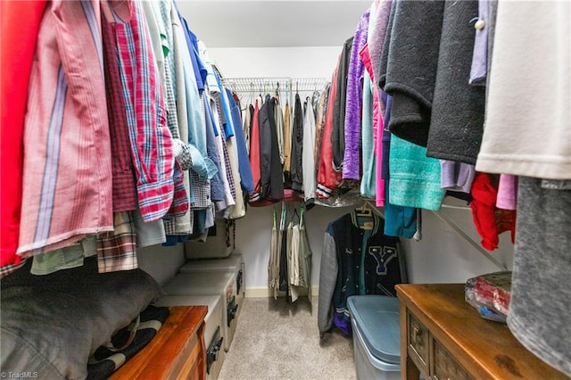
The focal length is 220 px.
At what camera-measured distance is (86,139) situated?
36cm

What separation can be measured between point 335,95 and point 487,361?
101 centimetres

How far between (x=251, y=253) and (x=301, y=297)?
583 millimetres

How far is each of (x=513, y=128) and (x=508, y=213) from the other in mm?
349

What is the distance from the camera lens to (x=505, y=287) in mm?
516

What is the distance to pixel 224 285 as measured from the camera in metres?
1.32

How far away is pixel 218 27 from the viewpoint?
1.59 m

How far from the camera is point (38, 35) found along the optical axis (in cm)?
32

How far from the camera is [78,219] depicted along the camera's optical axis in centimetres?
35

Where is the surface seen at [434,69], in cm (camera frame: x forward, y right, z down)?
(38, 26, -21)

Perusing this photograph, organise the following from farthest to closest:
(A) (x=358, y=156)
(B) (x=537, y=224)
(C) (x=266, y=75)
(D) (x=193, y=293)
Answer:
1. (C) (x=266, y=75)
2. (D) (x=193, y=293)
3. (A) (x=358, y=156)
4. (B) (x=537, y=224)

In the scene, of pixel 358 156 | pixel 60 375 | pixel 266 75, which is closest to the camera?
pixel 60 375

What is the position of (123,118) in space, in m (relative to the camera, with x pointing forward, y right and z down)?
(0.43, -0.31, -0.14)

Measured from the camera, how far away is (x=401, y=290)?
0.74 meters

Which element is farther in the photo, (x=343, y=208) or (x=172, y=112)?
(x=343, y=208)

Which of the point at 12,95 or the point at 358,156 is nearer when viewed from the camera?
the point at 12,95

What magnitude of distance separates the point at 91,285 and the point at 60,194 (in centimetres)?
45

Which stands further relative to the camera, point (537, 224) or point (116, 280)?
point (116, 280)

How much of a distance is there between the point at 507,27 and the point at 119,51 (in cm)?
59

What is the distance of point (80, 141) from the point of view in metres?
0.35

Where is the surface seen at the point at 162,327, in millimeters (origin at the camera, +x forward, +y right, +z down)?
(752, -419, 471)

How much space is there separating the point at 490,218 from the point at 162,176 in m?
0.63

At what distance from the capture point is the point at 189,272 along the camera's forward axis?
1.51 m
